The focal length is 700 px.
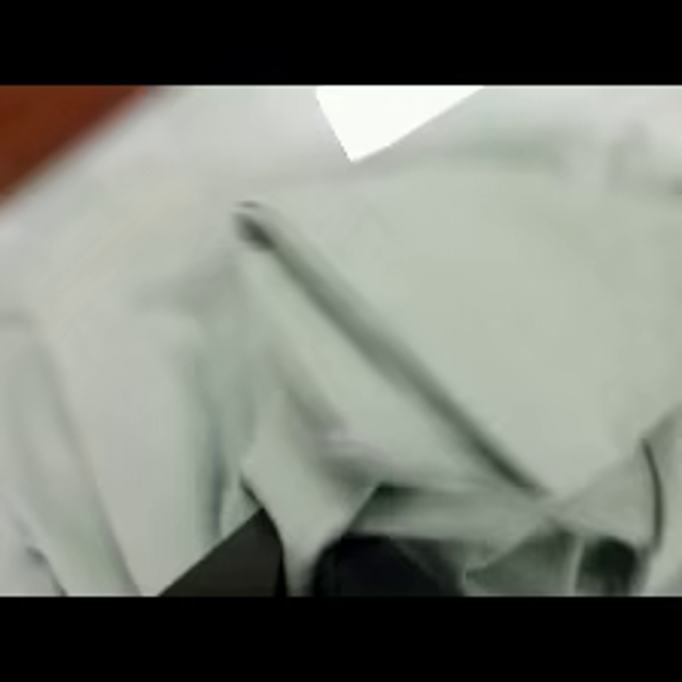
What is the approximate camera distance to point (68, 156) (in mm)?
345

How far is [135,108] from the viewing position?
33.9cm

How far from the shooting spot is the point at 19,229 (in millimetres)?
339

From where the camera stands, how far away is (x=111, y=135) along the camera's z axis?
0.340 m

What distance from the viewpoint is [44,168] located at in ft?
1.139

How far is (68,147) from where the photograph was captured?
0.346 metres
